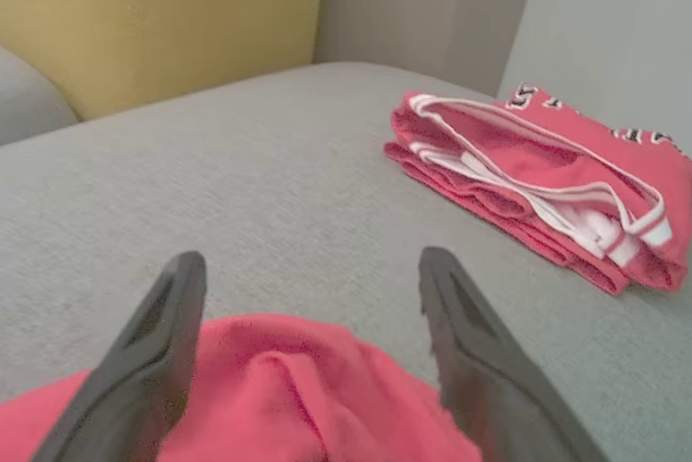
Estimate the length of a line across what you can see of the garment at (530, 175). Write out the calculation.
Physical size ≈ 18.5 cm
Edges: (391, 125), (689, 232)
Size in pixels = √((689 - 391)² + (232 - 125)²) = 317 px
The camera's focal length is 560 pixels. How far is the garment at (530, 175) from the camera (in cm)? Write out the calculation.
Depth = focal length × physical size / size in pixels = 560 × 18.5 / 317 = 32.7 cm
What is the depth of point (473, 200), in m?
0.345
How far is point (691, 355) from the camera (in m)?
0.275
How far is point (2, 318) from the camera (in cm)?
22.3
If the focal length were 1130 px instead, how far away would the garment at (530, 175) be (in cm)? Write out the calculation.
Depth = focal length × physical size / size in pixels = 1130 × 18.5 / 317 = 65.9 cm
